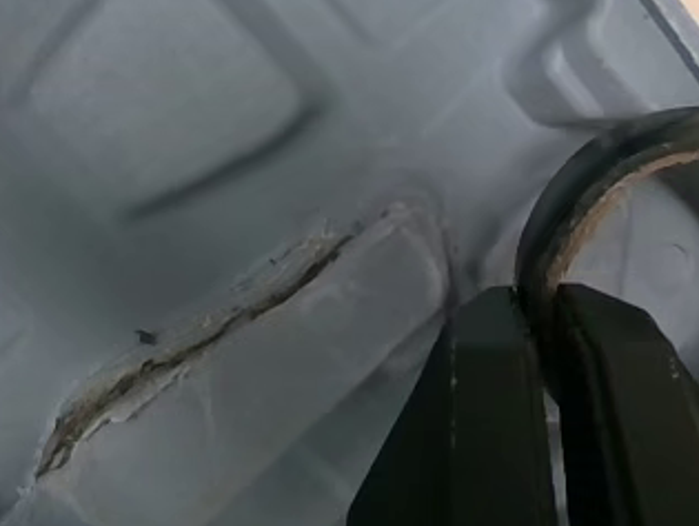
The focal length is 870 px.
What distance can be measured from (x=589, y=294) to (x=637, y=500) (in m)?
0.035

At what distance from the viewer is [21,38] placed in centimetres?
10.1

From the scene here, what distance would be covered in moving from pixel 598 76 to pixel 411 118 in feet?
0.080

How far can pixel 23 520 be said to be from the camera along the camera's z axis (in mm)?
108

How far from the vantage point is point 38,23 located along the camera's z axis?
10.1 cm

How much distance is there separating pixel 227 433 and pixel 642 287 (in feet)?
0.193

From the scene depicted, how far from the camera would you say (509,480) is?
64 millimetres

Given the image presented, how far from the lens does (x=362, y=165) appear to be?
0.108 meters

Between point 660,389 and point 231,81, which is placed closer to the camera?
point 660,389

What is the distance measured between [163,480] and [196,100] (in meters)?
0.046

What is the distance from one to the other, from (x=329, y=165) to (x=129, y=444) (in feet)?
0.137

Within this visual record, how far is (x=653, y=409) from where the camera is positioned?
0.070m

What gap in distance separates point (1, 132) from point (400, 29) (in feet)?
0.157

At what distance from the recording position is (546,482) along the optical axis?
0.065 metres

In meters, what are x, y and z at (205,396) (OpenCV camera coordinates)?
(-0.018, 0.016, 0.108)

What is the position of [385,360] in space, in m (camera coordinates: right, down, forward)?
(0.004, 0.012, 0.109)

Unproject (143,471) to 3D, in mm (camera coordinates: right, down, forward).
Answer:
(-25, 25, 109)

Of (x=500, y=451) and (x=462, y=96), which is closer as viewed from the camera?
(x=500, y=451)

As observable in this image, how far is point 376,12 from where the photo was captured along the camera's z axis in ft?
0.347

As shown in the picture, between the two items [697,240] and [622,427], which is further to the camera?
[697,240]

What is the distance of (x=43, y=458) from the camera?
108 millimetres
